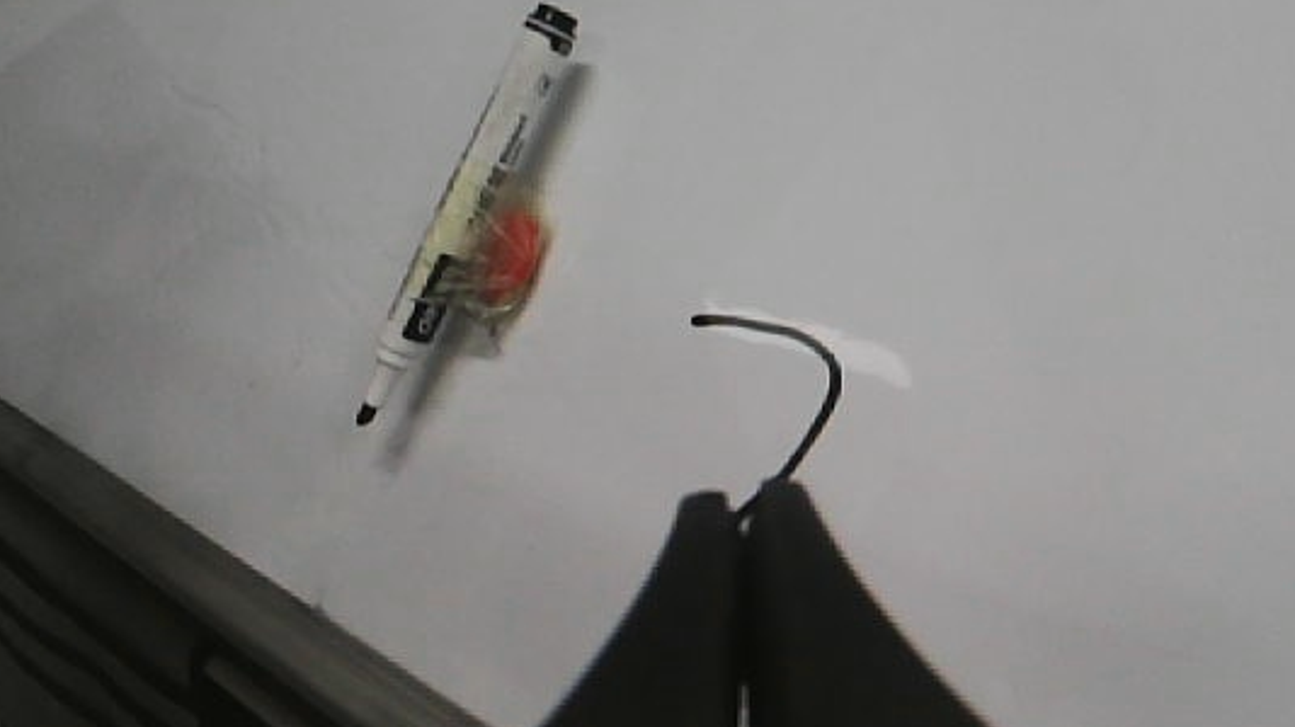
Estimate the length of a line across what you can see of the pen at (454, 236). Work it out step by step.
True span ≈ 13.9 cm
Edge pixels: (366, 422), (561, 11)
Span in pixels = sqrt((561 - 366)^2 + (422 - 11)^2) = 455 px
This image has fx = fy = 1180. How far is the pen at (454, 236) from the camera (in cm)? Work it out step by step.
Depth = focal length * true span / span in pixels = 1180 * 13.9 / 455 = 36.0 cm
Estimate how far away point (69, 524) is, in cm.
48.6
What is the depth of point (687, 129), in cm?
33.8
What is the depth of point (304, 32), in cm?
46.3
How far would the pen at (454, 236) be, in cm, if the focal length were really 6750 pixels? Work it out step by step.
Depth = focal length * true span / span in pixels = 6750 * 13.9 / 455 = 206.2 cm
